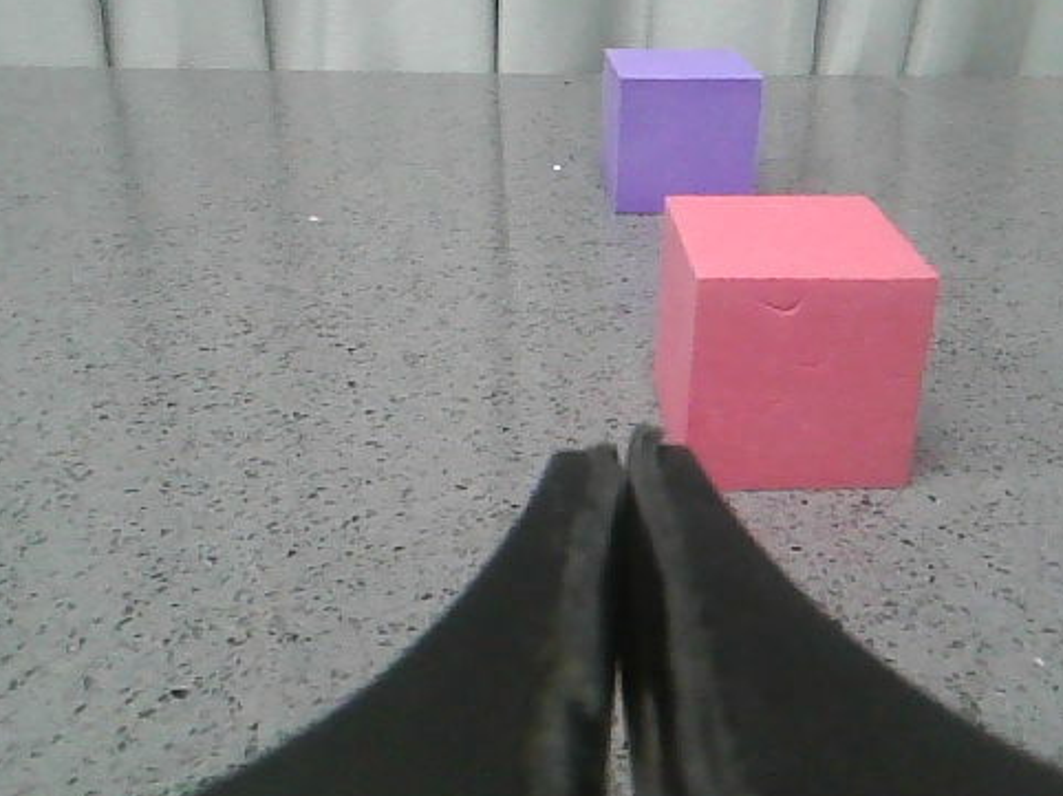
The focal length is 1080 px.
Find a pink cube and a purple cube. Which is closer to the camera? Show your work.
Pink cube: pixel (797, 307), depth ≈ 25.6 cm
Purple cube: pixel (678, 106), depth ≈ 44.7 cm
Depths: 25.6 < 44.7
Answer: pink cube
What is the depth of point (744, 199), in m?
0.30
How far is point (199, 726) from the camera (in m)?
0.20
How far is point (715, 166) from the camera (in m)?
0.46
